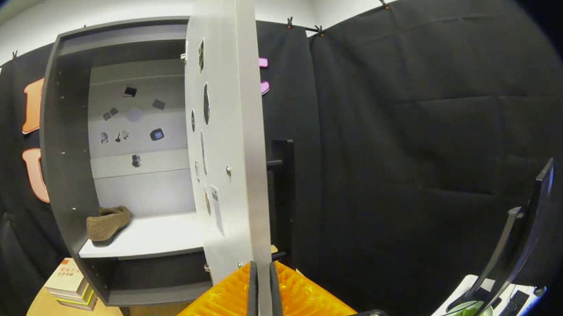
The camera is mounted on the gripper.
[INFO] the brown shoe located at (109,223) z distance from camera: 16.9 in
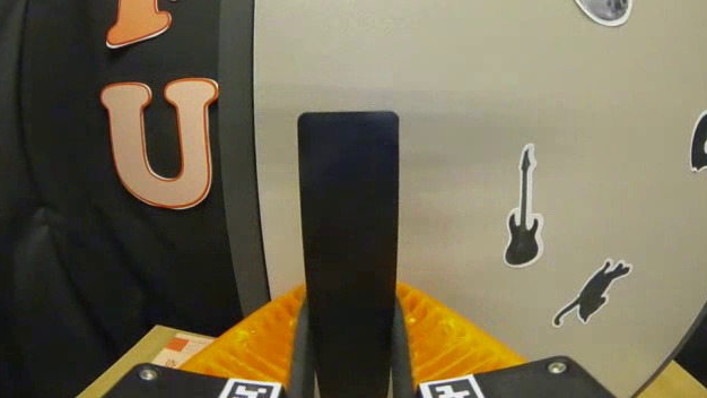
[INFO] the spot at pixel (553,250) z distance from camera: 6.2 in
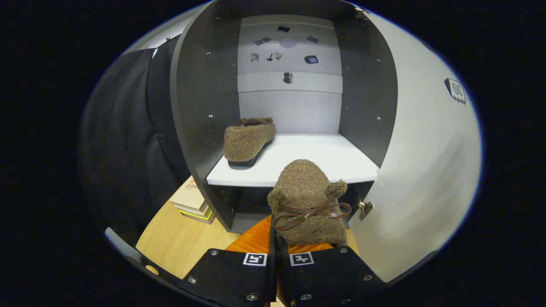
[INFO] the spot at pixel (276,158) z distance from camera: 12.4 in
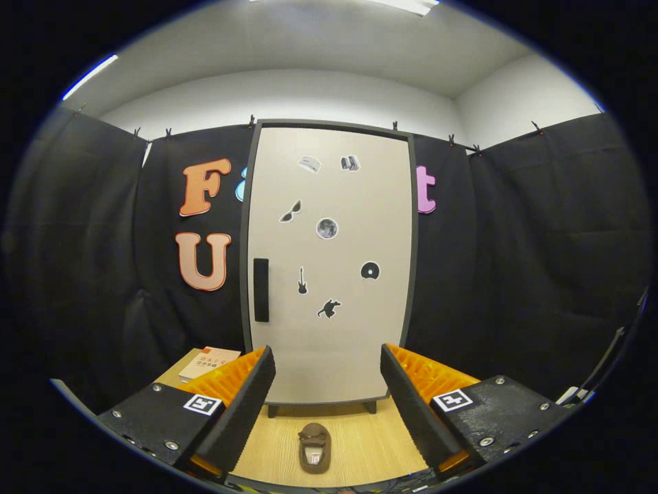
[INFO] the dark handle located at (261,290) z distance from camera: 15.6 in
